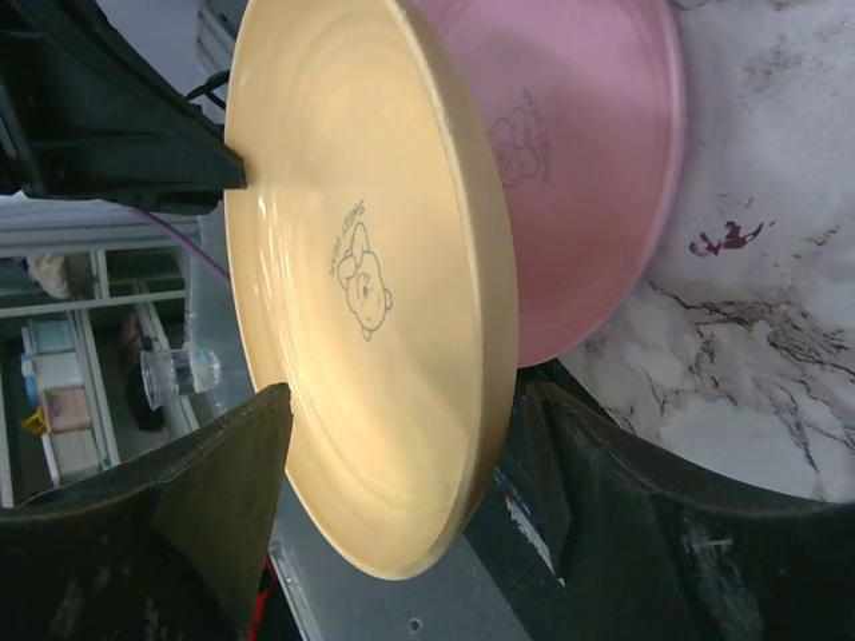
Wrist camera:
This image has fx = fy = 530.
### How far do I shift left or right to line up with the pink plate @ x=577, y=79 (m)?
0.067 m right.

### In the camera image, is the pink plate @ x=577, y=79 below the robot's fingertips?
No.

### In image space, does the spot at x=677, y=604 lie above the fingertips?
No.

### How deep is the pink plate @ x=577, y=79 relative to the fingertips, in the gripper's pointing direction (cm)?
13.3 cm.

